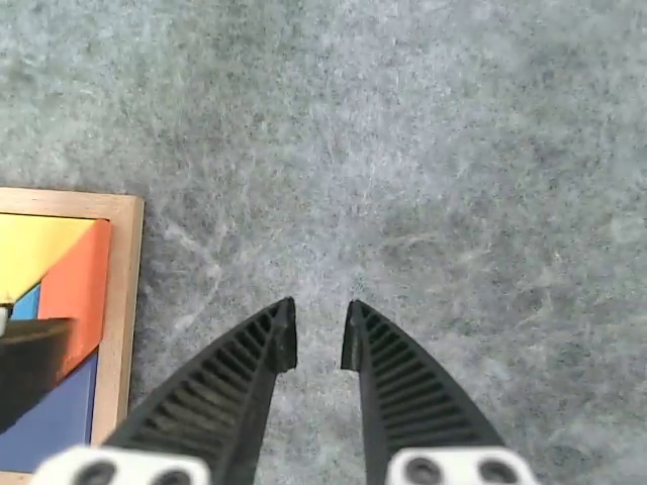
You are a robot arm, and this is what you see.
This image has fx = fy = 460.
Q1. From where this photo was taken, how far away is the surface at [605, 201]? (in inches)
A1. Approximately 7.5 in

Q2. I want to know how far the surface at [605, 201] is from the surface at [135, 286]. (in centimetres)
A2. Approximately 19.7 cm

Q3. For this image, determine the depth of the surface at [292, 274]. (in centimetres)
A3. Approximately 19.2 cm

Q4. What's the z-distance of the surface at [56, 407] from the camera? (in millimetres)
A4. Approximately 184 mm

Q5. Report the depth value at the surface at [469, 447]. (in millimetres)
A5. Approximately 81 mm

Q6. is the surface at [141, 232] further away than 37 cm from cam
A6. No

